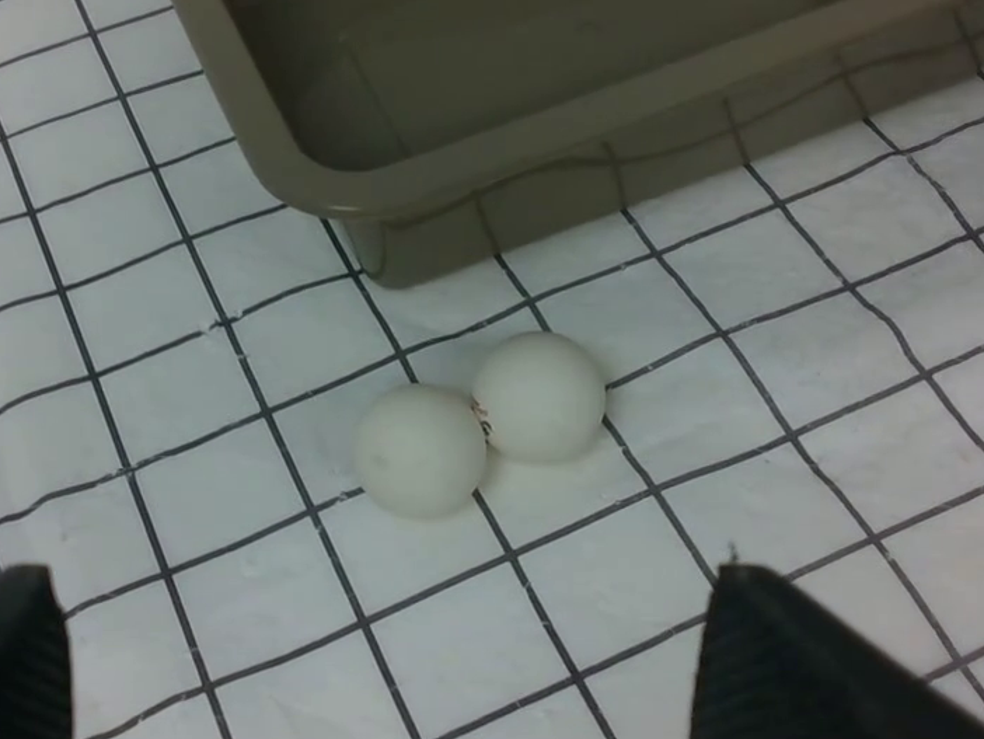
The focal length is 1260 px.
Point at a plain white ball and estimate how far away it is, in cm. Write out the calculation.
Position in the image: (538, 383)
Edge pixels: (474, 398), (606, 398)
Apparent span = 606 - 474 = 132 px
Real span ≈ 3.9 cm
Distance = focal length · real span / apparent span = 1260 · 3.9 / 132 = 37.2 cm
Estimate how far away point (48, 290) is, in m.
0.445
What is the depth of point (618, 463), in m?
0.389
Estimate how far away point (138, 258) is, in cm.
45.0
